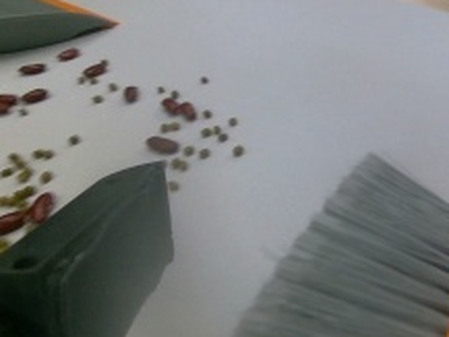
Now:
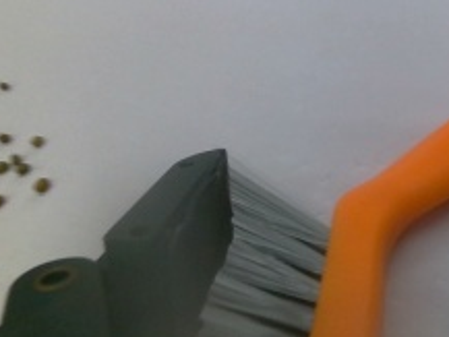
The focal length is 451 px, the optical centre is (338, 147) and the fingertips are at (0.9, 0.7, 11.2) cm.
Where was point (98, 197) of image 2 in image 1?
[280, 167]
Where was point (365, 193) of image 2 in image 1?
out of view
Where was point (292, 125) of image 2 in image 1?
[431, 153]
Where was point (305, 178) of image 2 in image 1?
[442, 190]
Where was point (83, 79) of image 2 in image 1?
[265, 88]
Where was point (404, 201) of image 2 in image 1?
out of view
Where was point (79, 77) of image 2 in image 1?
[262, 86]
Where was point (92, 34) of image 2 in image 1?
[270, 59]
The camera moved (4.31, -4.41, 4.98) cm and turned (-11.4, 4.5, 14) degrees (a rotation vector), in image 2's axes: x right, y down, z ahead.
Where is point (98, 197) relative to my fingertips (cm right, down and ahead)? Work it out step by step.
Same point in image 1: (280, 167)
Lens distortion: small
With the camera's turn undone = (280, 167) rotated by (11.4, -4.5, -14) degrees = (239, 95)
Disparity in x = 239 - 98 = 141 px
Pixels from centre = 239 - 338 = -99 px
Depth = (focal length × move right - pixels from centre × move ahead) / disparity = (451 × 4.31 - (-99) × 4.98) / 141 = (1943.81 - (-493.02)) / 141 = 2436.83 / 141 = 17.3 cm
Right of the camera = (x - centre x) × depth / focal length = (98 - 338) × 17.3 / 451 = -9.2 cm
Down from the camera = (y - centre y) × depth / focal length = (197 - 147) × 17.3 / 451 = 1.9 cm
Offset = (right, down, depth) - fingertips = (-9.2, 1.9, 17.3) - (0.9, 0.7, 11.2) = (-10.1, 1.2, 6.1) cm
Between the fingers? no
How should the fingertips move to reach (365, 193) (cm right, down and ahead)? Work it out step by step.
Same point in image 1: out of view, so can't triangulate
Estimated depth ≈ 14.1 cm
Right of the camera = (x - centre x) × depth / focal length = (365 - 338) × 14.1 / 451 = 0.8 cm
Down from the camera = (y - centre y) × depth / focal length = (193 - 147) × 14.1 / 451 = 1.4 cm
Offset = (right, down, depth) - fingertips = (0.8, 1.4, 14.1) - (0.9, 0.7, 11.2) = (-0.1, 0.7, 2.9) cm
Between the fingers? no
